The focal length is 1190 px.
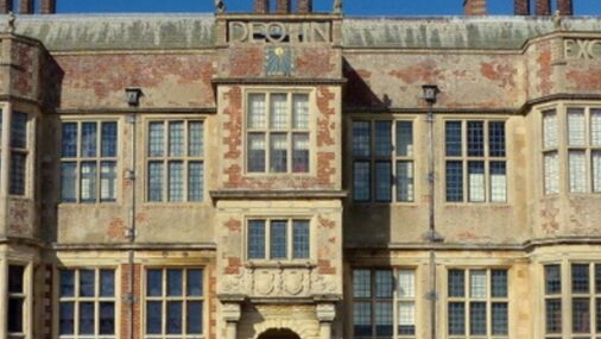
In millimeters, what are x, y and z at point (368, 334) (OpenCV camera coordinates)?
(1643, 3972, 28402)

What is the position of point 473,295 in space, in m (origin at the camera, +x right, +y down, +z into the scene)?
(4.18, 3.04, 28.61)

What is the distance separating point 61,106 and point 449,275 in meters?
10.3

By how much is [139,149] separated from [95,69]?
2295mm

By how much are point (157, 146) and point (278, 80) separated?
3.61 meters

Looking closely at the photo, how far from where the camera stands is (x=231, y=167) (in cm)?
2732

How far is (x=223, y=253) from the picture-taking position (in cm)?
2688

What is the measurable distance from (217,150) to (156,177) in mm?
1788

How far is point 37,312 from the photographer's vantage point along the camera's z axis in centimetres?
2776

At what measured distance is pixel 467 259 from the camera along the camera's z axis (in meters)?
28.6

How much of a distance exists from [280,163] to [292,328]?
3814 mm

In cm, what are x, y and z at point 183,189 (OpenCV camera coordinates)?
(-284, 49, 2869)

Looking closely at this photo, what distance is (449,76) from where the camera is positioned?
2943 centimetres

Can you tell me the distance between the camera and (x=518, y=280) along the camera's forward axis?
93.7 feet

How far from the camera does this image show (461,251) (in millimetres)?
28590

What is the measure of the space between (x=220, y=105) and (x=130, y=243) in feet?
13.1

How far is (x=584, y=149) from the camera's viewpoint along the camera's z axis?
91.3 feet

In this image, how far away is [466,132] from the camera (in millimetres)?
29210
